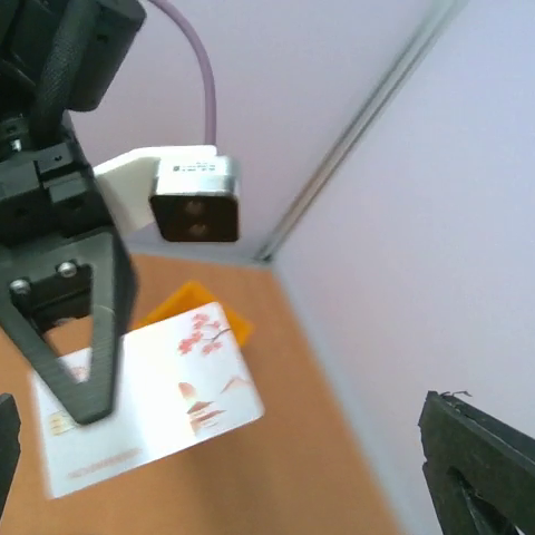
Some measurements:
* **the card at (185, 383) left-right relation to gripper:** Left
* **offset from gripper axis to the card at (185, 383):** Left by 0.5 in and down by 1.9 in
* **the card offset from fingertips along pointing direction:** 2.6 in
